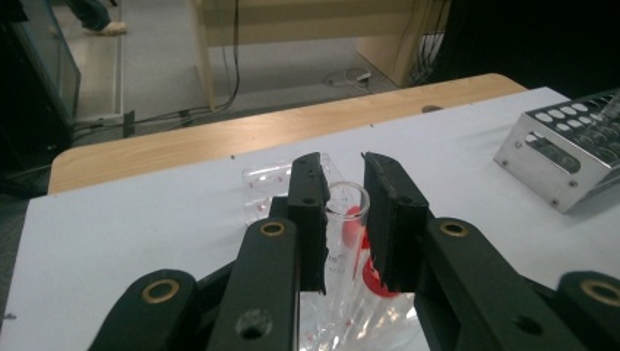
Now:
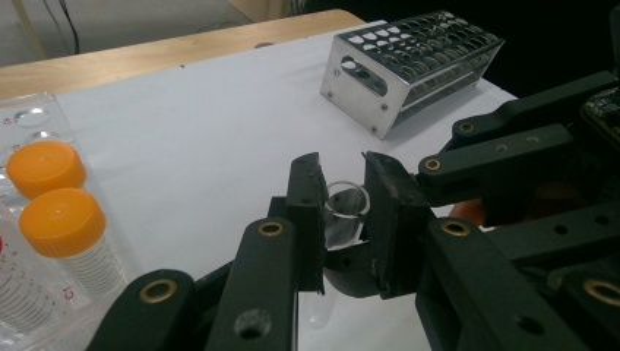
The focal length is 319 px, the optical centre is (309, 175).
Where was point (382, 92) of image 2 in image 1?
[572, 170]
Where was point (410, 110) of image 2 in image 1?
[599, 189]
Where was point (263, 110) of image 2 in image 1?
[444, 171]
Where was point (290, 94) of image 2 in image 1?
[465, 158]
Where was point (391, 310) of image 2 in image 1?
out of view
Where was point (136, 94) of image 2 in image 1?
[341, 147]
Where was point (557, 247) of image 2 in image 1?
out of view
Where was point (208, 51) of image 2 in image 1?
[383, 111]
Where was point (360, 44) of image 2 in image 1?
[550, 123]
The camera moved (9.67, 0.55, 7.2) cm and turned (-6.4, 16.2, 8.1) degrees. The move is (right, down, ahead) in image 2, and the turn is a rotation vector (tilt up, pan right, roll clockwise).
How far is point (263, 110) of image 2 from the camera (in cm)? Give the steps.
In image 1: (444, 171)
Lens distortion: small
Corrected for the turn = (444, 171) rotated by (6.4, -16.2, -8.1) degrees = (344, 125)
Disparity in x = 344 − 263 = 81 px
Pixels from centre = 344 − 309 = 35 px
Depth = (focal length × move right − pixels from centre × move ahead) / disparity = (319 × 9.67 − 35 × 7.2) / 81 = (3084.73 − 252) / 81 = 2832.73 / 81 = 35.0 cm
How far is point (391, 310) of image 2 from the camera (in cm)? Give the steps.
In image 1: out of view, so can't triangulate
Estimated depth ≈ 22.4 cm
